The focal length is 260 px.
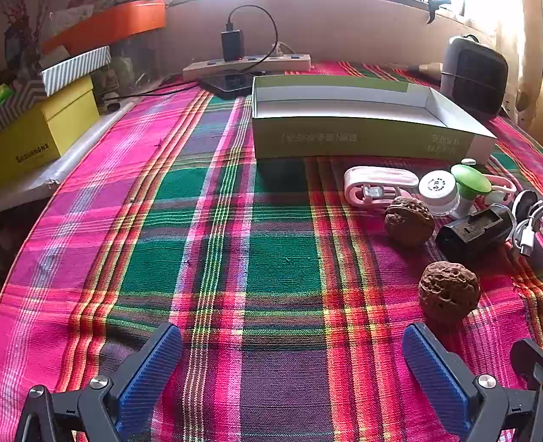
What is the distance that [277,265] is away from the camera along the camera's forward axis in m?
0.137

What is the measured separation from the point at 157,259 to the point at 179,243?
0.66 inches

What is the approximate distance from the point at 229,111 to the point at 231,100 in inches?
1.75

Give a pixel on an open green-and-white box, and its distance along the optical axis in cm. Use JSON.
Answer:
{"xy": [361, 131], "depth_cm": 19.2}

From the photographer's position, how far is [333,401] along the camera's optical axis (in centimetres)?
8.6

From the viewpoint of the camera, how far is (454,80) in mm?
295

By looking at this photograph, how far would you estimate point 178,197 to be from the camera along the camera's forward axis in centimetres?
18.5

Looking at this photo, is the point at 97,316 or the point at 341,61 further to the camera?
the point at 341,61

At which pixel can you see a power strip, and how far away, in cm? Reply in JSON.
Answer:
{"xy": [206, 69], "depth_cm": 45.4}

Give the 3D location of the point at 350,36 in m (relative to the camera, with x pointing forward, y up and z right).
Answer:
(0.520, 0.467, 0.181)

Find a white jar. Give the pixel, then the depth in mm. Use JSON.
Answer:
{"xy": [439, 191], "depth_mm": 144}

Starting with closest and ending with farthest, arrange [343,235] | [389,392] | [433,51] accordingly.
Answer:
[389,392] < [343,235] < [433,51]

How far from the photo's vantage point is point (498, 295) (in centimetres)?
10.6

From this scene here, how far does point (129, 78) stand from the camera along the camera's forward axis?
1.475 feet

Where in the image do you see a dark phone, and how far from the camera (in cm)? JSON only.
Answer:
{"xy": [228, 83], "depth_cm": 36.6}

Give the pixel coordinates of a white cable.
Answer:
[526,227]

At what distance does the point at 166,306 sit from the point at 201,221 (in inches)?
2.39

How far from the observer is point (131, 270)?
0.462 feet

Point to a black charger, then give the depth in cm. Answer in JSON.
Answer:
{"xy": [474, 234], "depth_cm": 11.9}

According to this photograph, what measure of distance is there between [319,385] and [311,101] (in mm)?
304

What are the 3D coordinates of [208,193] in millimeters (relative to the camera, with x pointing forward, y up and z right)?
(186, 20, -45)

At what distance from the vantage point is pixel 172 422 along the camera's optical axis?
0.081 meters
